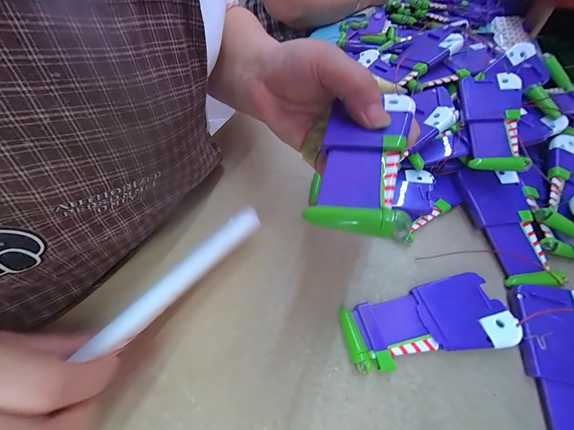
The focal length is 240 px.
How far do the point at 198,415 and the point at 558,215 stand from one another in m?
0.325

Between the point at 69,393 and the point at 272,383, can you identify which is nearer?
the point at 69,393

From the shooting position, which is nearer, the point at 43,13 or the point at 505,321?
the point at 43,13

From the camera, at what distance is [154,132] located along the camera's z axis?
0.515 feet

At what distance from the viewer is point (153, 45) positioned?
5.70 inches

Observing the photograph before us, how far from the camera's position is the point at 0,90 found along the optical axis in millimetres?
109

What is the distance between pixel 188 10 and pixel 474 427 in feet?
1.046

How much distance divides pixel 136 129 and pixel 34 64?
0.047 metres

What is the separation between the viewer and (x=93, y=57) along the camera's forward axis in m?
0.123

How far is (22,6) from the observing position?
0.340 ft

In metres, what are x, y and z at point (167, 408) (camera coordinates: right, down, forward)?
(-0.080, 0.131, 0.163)

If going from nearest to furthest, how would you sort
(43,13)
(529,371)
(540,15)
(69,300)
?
(43,13)
(529,371)
(69,300)
(540,15)

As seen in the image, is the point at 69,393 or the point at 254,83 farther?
the point at 254,83

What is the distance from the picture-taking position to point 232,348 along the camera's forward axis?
181mm

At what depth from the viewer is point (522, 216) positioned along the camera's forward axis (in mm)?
216

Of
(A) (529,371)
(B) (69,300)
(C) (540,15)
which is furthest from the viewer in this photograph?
(C) (540,15)

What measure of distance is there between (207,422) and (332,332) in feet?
0.336

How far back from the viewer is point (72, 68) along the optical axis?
0.120 m

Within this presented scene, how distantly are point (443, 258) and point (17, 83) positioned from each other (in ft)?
0.986

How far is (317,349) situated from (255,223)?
0.111m

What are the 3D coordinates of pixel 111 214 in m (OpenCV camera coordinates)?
(-0.126, 0.000, 0.173)

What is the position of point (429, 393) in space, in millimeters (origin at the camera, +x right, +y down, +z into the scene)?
(96, 120, 162)

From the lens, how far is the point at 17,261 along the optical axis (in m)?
0.136
